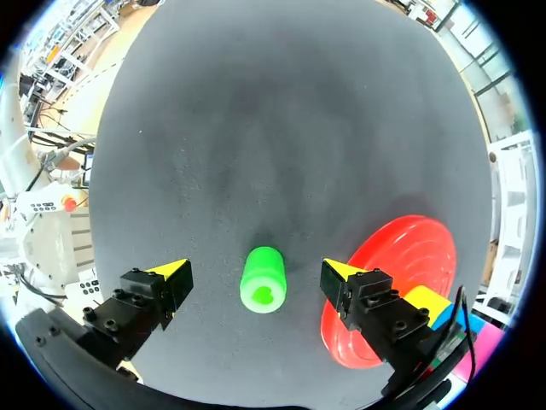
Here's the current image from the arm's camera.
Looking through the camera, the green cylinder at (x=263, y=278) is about 3.0in away.
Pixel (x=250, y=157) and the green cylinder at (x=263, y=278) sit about 3.4in from each other.
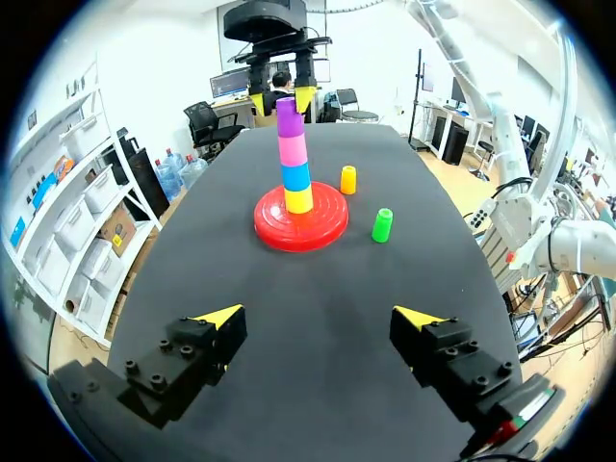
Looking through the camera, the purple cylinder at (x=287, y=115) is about 9.1in away.
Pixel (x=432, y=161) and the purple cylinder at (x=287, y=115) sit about 109.1in from each other.
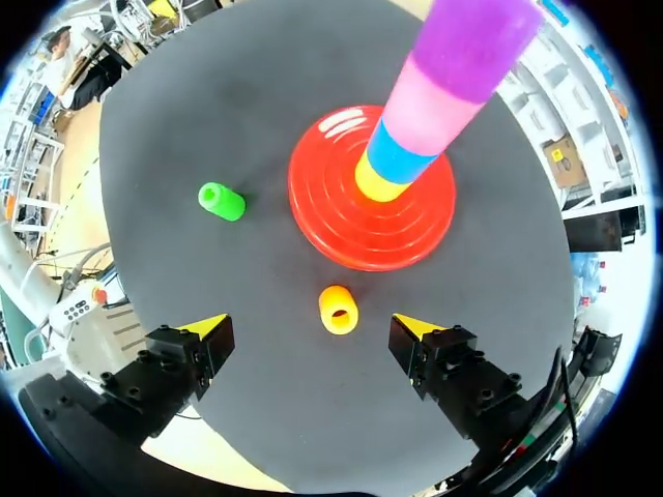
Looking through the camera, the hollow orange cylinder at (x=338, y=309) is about 5.9in away.
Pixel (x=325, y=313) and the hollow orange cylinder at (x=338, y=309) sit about 0.4in from each other.
